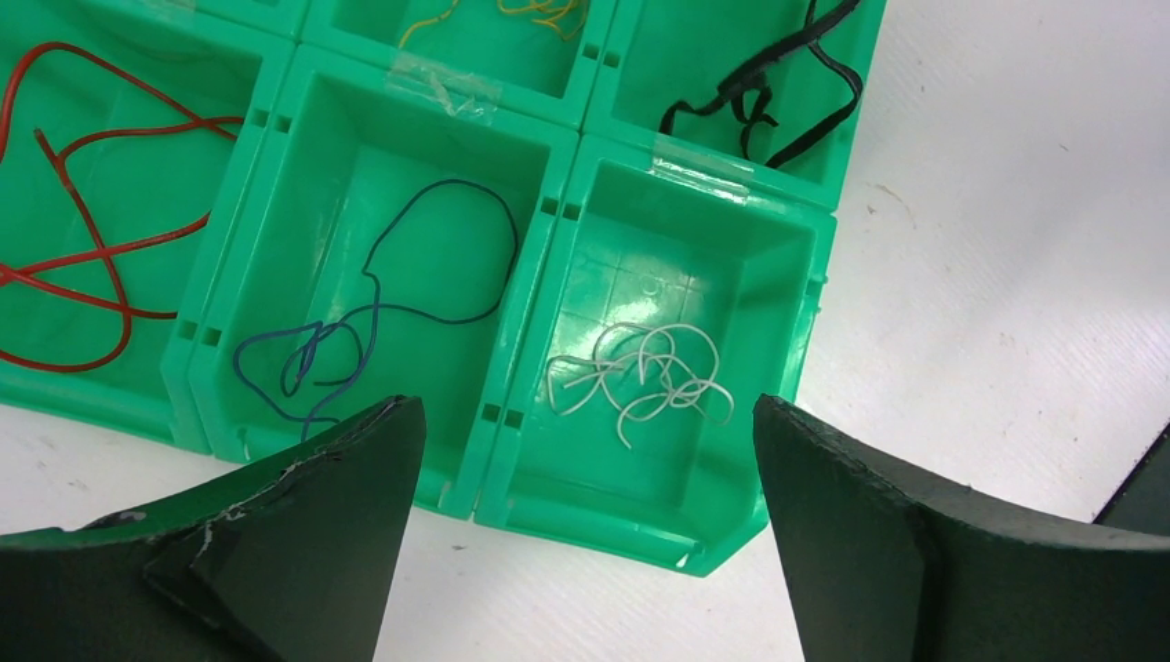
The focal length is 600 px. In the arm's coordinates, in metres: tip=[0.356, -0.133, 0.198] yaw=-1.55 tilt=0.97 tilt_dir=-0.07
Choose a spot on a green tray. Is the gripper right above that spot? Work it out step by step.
Green tray: at (676, 248)
Where the gripper would land: (549, 400)
Gap right in the picture ≈ 0.070 m
Gap up in the picture ≈ 0.085 m
Picture right, in the arm's axes = (cos(yaw), sin(yaw)) = (cos(-1.55), sin(-1.55)) = (0.021, -1.000)
Picture up, in the arm's axes = (-sin(yaw), cos(yaw)) = (1.000, 0.021)
Move = gap right * picture right + gap up * picture up = 0.070 * (0.021, -1.000) + 0.085 * (1.000, 0.021) = (0.086, -0.068) m
New position = tip + move = (0.356, -0.133) + (0.086, -0.068) = (0.442, -0.201) m
Distance to move = sqrt(0.086^2 + (-0.068)^2) = 0.110 m
Lined up (within 0.02 m)? 0.110 >= 0.02, so no
